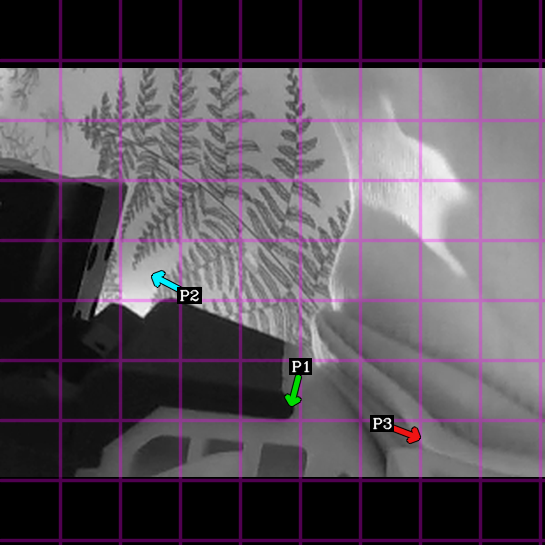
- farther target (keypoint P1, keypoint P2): keypoint P2
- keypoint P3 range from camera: 14 cm
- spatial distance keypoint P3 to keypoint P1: 3 cm
